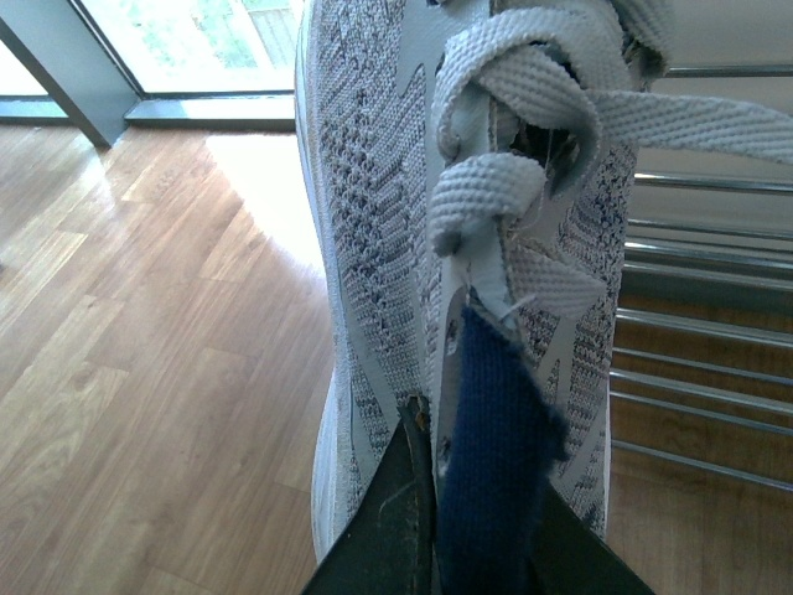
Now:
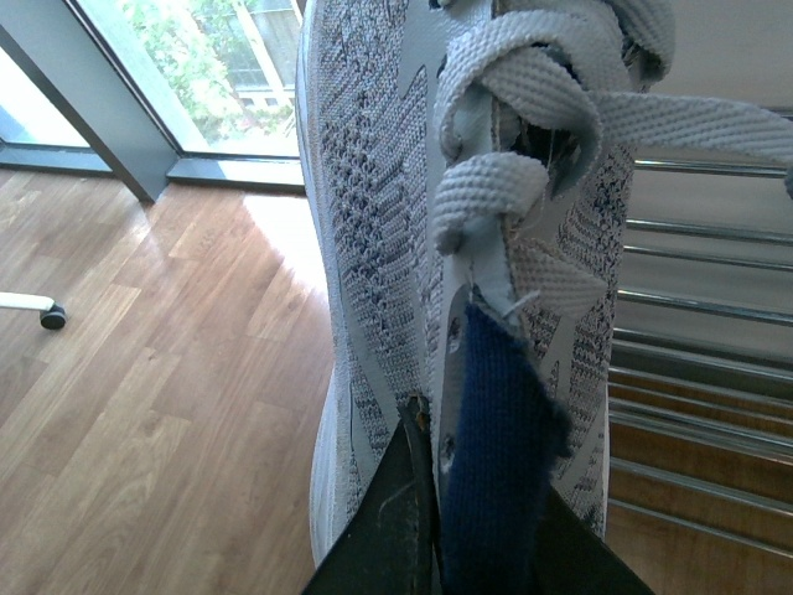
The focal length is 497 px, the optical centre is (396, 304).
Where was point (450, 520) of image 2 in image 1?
on the gripper
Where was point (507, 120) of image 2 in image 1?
on the gripper
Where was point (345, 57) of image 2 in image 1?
moved
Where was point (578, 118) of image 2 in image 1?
on the gripper
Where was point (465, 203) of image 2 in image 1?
moved
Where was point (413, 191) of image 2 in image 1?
moved
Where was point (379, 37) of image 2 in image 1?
moved
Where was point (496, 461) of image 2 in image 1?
on the gripper
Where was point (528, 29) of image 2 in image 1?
moved
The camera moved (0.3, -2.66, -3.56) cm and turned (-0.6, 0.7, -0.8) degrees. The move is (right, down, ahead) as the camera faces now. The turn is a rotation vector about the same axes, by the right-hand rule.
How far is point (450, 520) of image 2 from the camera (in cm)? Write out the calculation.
Same point in image 1: it moves with the camera, so can't triangulate
Depth ≈ 6.6 cm
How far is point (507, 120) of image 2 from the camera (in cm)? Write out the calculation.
Same point in image 1: it moves with the camera, so can't triangulate
Depth ≈ 6.8 cm
